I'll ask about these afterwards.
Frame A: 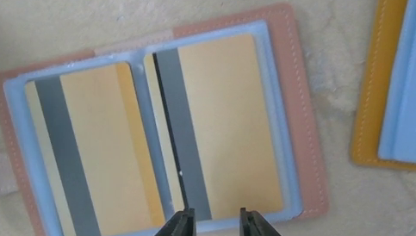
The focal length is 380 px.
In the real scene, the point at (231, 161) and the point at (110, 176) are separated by 6.5 cm, point to point.
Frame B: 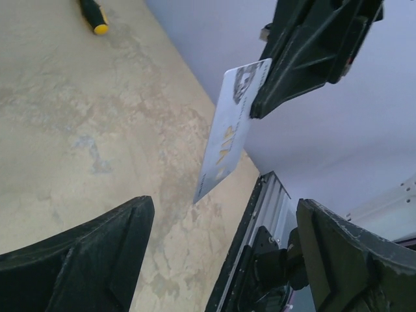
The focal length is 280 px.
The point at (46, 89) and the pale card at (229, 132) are 29.4 cm apart.
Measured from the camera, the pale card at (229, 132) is 16.3 cm away.
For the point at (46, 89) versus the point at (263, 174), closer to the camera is the point at (46, 89).
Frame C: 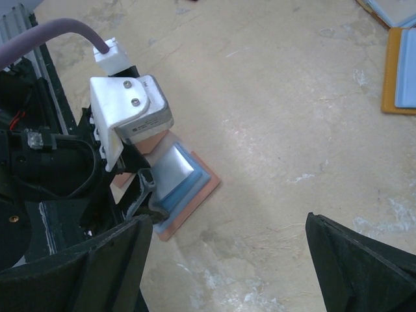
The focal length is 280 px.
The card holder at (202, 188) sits 34.6 cm from the camera.
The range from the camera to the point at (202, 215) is 33.9 cm.
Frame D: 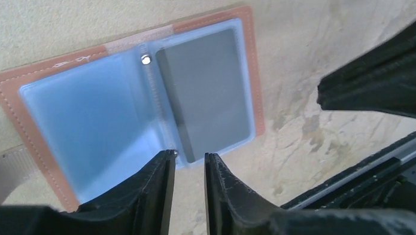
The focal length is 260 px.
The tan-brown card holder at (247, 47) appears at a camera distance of 19.4 cm.
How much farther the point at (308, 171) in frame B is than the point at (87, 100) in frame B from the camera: 31.7 cm.
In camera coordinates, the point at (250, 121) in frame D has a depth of 21.4 cm.
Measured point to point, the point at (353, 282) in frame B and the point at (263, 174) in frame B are 70.0 cm apart.
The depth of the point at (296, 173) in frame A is 19.7 cm.
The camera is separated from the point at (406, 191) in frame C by 25.7 cm.
